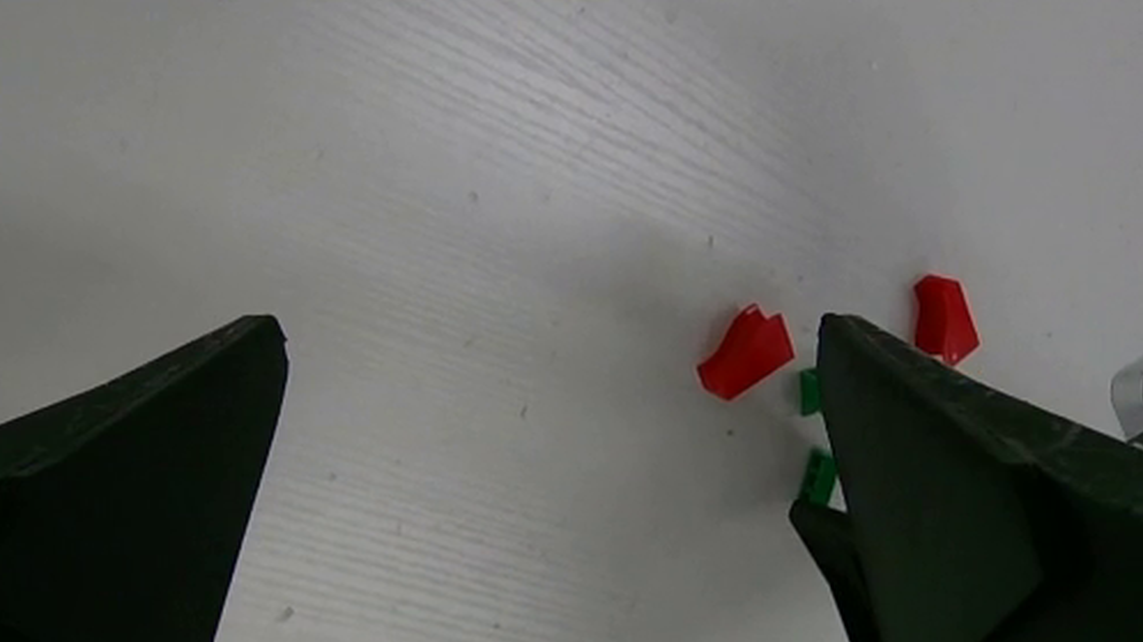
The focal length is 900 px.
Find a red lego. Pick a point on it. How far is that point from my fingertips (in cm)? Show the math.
Where the fingertips would meet: at (543, 334), depth ≈ 14.9 cm
Red lego: at (753, 348), depth ≈ 31.7 cm
Forward = object depth - fingertip depth = 31.7 - 14.9 = 16.8 cm
Right of the fingertips ≈ 6.7 cm
Down from the fingertips ≈ 2.3 cm
Straight-line distance = sqrt(forward^2 + right^2 + down^2) = sqrt(16.8^2 + 6.7^2 + 2.3^2) = 18.2 cm
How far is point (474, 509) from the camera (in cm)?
29.6
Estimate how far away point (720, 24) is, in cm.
30.9
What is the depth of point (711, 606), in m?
0.35
